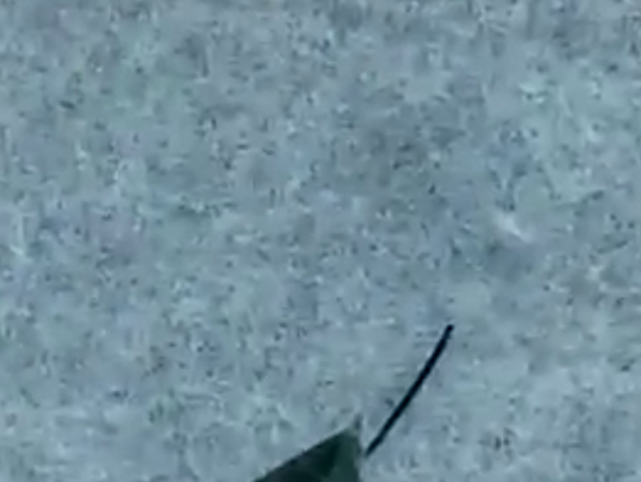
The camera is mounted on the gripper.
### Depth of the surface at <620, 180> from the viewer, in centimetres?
Estimated at 16.7 centimetres.

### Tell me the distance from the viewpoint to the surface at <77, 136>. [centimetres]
Maybe 20.4 centimetres.

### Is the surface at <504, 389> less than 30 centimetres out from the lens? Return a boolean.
true

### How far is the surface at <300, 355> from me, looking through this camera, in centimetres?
The depth is 18.6 centimetres.

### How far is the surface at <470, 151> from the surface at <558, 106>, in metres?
Looks like 0.016 metres.

